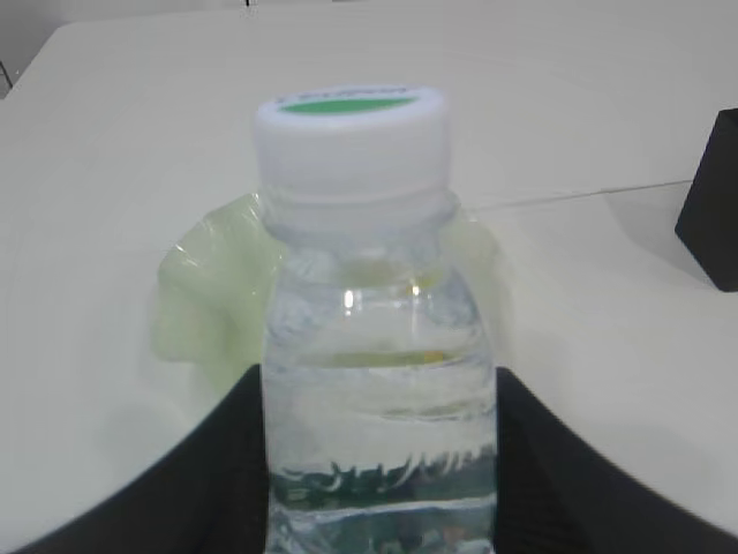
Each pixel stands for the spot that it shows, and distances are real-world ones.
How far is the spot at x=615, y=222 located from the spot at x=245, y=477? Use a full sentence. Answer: The estimated distance from the spot at x=245, y=477 to the spot at x=615, y=222 is 44.1 centimeters.
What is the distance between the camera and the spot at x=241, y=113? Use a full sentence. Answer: In camera coordinates, the spot at x=241, y=113 has a depth of 64.8 centimeters.
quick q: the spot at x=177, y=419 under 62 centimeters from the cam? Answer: yep
